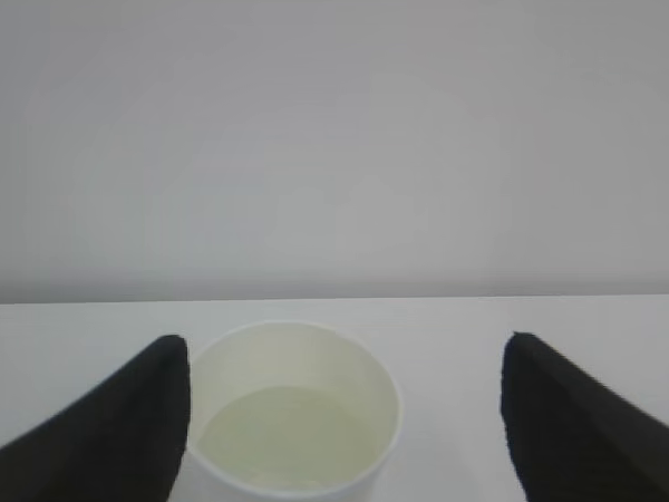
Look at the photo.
- Can you tell how far the point at (x=90, y=465) is from the camera, in meters? Digits only.
= 0.07
- Depth estimate for the point at (x=54, y=356), please. In meters, please. Digits only.
= 0.38
- The point at (x=467, y=319) is how far from the camera, in meters? Digits only.
= 0.45
- how far away is the paper cup seen at (x=293, y=417) from the camera in this shot
In meters, please. Digits only.
= 0.24
- How far away from the viewer does the point at (x=507, y=479) sit, in meters? Digits only.
= 0.32
